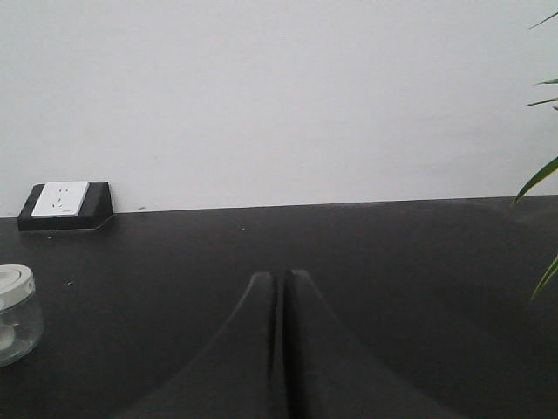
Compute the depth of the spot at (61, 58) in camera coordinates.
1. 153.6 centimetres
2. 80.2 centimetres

2

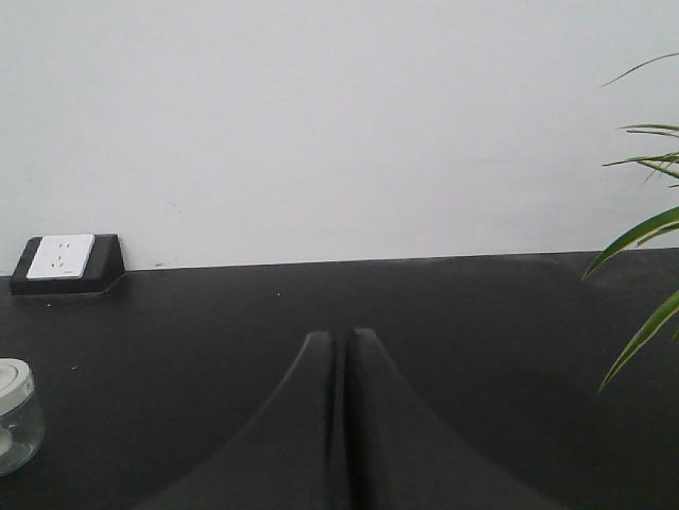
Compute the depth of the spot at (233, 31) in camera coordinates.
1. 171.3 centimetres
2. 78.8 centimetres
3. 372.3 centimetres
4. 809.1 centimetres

2

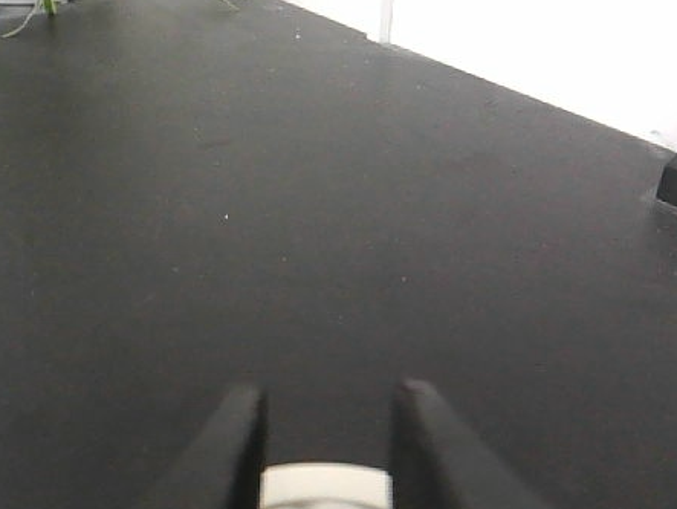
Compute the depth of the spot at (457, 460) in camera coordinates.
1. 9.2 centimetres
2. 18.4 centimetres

1

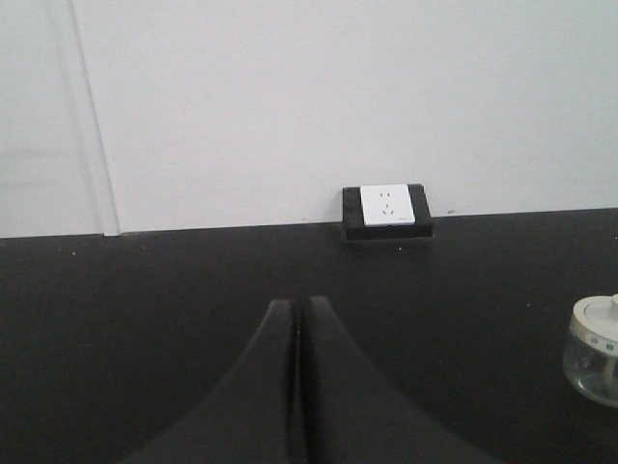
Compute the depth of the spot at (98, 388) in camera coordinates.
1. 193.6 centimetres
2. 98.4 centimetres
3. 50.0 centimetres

3

